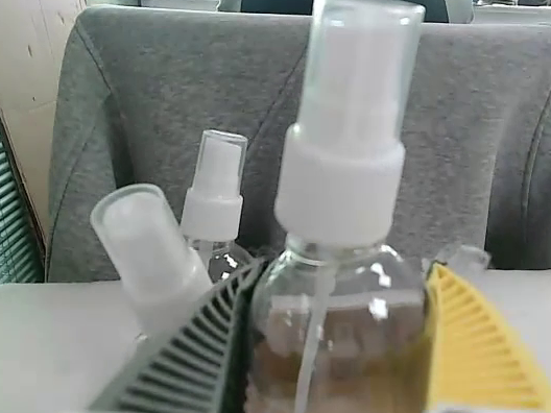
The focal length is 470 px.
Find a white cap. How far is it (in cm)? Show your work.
Pixel: (342, 165)
Opposite edges: (298, 112), (399, 129)
Apparent size = √((399 − 298)² + (129 − 112)²) = 102 px
Real size ≈ 1.9 cm
Depth = focal length × real size ÷ apparent size = 470 × 1.9 ÷ 102 = 8.8 cm
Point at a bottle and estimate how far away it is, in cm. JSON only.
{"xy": [164, 274], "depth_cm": 13.0}
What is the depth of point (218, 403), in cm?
7.7
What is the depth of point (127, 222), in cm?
12.4
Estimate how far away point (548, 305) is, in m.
0.339
